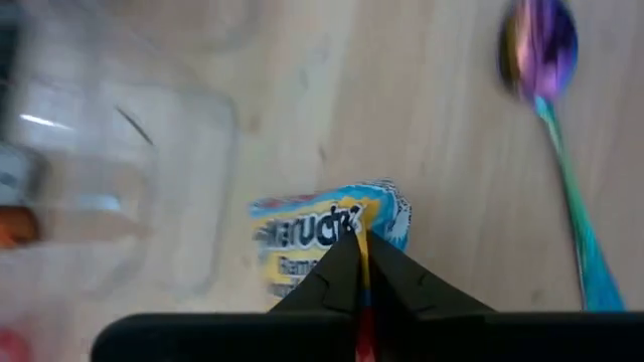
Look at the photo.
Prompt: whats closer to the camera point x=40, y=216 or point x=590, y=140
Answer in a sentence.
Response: That would be point x=590, y=140.

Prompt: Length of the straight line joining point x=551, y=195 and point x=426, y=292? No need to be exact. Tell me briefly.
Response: About 5in apart.

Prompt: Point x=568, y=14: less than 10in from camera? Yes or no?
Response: yes

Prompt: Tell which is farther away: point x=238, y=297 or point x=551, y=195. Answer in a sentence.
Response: I think point x=238, y=297.

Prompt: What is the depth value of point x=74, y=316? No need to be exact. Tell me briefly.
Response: About 10in from the camera.

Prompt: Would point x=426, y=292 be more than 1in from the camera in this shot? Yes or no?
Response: yes

